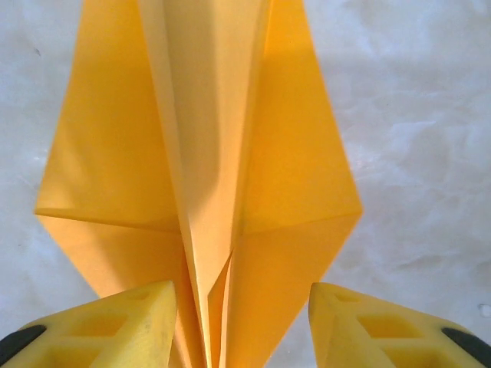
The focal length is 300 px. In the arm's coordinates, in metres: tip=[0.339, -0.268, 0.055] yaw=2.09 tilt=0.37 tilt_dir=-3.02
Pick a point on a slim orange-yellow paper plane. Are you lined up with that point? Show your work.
Slim orange-yellow paper plane: at (248, 195)
Spot straight below the gripper: (234, 270)
Gap right in the image ≈ 0.006 m
Gap up in the image ≈ 0.027 m
Image right, in the arm's axes = (cos(yaw), sin(yaw)) = (cos(2.09), sin(2.09)) = (-0.496, 0.868)
Image up, in the arm's axes = (-sin(yaw), cos(yaw)) = (-0.868, -0.496)
Move = gap right · image right + gap up · image up = 0.006 · (-0.496, 0.868) + 0.027 · (-0.868, -0.496) = (-0.026, -0.008) m
New position = tip + move = (0.339, -0.268) + (-0.026, -0.008) = (0.313, -0.276) m
Length of the move = √((-0.026)² + (-0.008)²) = 0.027 m
Lined up (within 0.02 m)? 0.027 ≥ 0.02, so no
